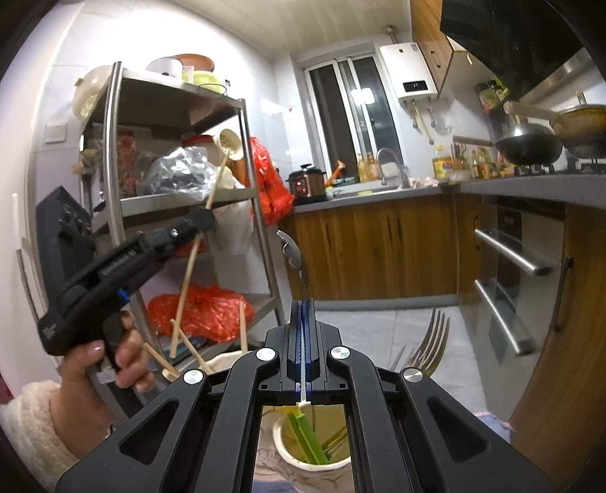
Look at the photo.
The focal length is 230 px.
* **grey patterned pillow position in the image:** no grey patterned pillow visible
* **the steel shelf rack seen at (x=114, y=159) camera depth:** 36 cm
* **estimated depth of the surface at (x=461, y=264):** 115 cm
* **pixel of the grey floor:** (x=364, y=326)
